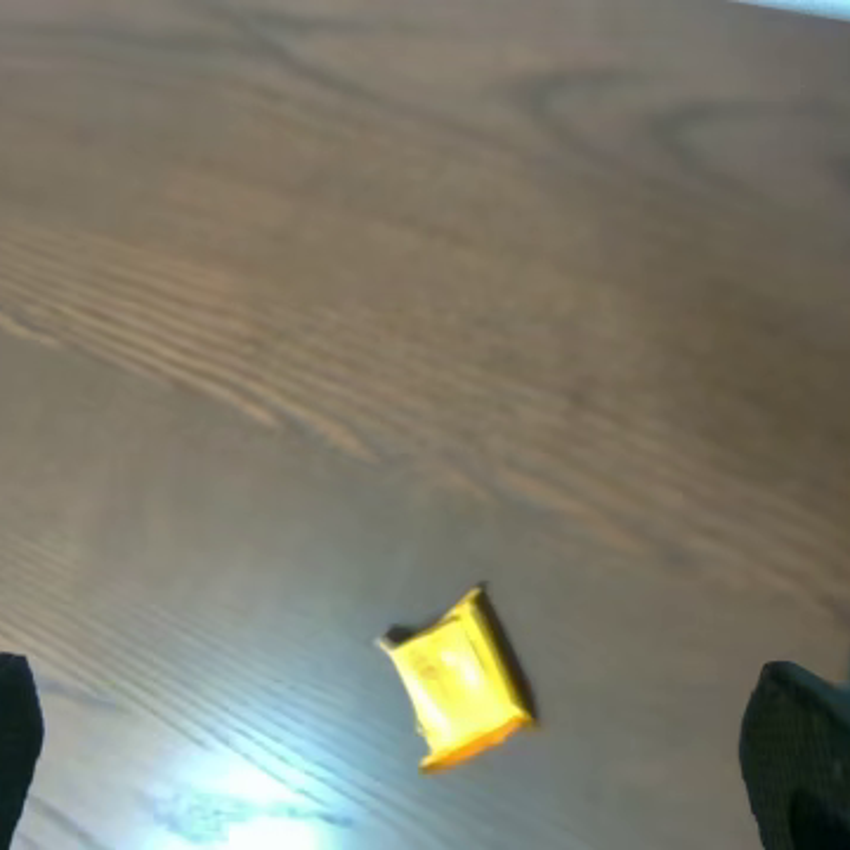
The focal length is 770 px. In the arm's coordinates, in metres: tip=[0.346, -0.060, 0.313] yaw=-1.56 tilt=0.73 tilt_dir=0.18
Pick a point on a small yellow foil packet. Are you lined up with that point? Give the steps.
Small yellow foil packet: at (452, 664)
Spot straight below the gripper: (469, 647)
Offset right in the picture: about -0.009 m
Offset up in the picture: about -0.008 m
Picture right, in the arm's axes = (cos(yaw), sin(yaw)) = (cos(-1.56), sin(-1.56)) = (0.011, -1.000)
Picture up, in the arm's axes = (-sin(yaw), cos(yaw)) = (1.000, 0.011)
Move = offset right * picture right + offset up * picture up = -0.009 * (0.011, -1.000) + (-0.008) * (1.000, 0.011) = (-0.008, 0.009) m
New position = tip + move = (0.346, -0.060) + (-0.008, 0.009) = (0.338, -0.051) m
Distance to move = sqrt((-0.008)^2 + 0.009^2) = 0.012 m
Lined up (within 0.02 m)? 0.012 < 0.02, so yes
